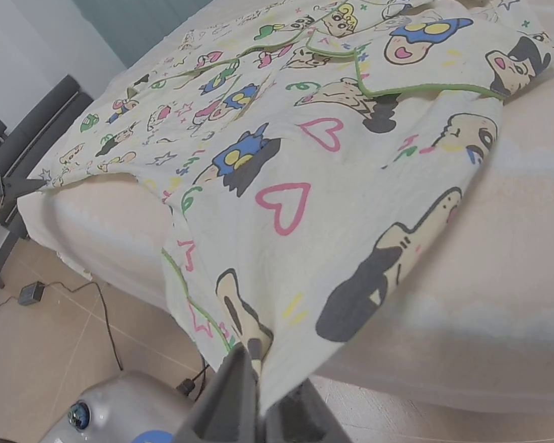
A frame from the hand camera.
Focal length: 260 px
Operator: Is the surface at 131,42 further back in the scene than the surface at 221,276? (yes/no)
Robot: yes
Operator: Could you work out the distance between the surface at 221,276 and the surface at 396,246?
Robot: Roughly 6.2 centimetres.
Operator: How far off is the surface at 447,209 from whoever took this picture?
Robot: Depth: 8.0 centimetres.
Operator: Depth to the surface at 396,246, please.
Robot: Approximately 7.6 centimetres.
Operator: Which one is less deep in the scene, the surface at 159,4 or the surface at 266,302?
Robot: The surface at 266,302 is nearer the lens.
